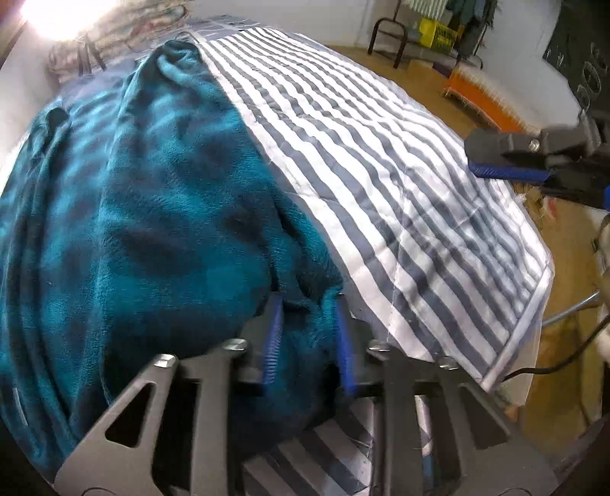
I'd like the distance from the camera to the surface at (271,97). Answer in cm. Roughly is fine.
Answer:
23 centimeters
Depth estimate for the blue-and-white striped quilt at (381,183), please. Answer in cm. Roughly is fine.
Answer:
18 centimeters
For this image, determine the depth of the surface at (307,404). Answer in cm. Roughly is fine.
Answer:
10 centimeters
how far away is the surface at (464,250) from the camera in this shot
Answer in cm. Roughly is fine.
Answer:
16 centimeters
